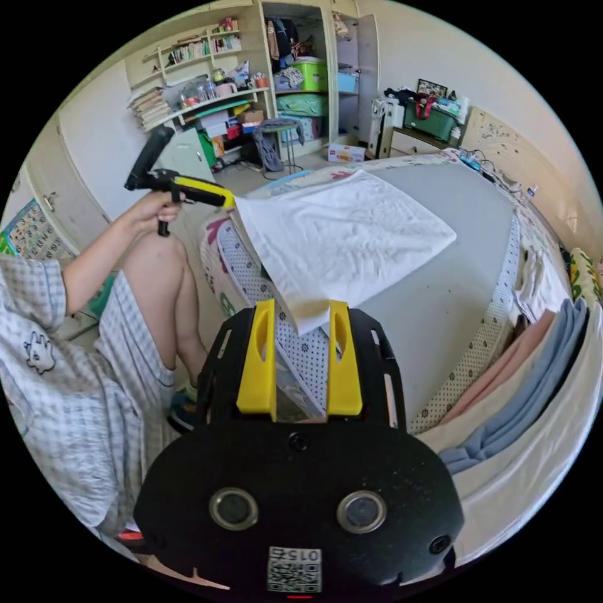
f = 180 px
Query: Which has the larger distance to the camera, the point at 255,169 or the point at 427,397?
Result: Farther: the point at 255,169
Query: closer to camera: the point at 235,187 or the point at 426,330?
Result: It's the point at 426,330.
Query: Camera-to-point at 429,318 range in centimetres?
Result: It's roughly 27.7 centimeters from the lens.
Query: If I'm looking through this camera, how far away is the point at 261,218 in centimetres?
Result: It's roughly 38.0 centimeters from the lens.
Query: In this picture, how far from the camera is the point at 432,266 in centimetres?
Result: About 32.4 centimeters from the camera.
Query: Find the real distance, not the image one, between the point at 426,330 and the point at 427,397. Use centimetres.
Result: They're about 11.5 centimeters apart.
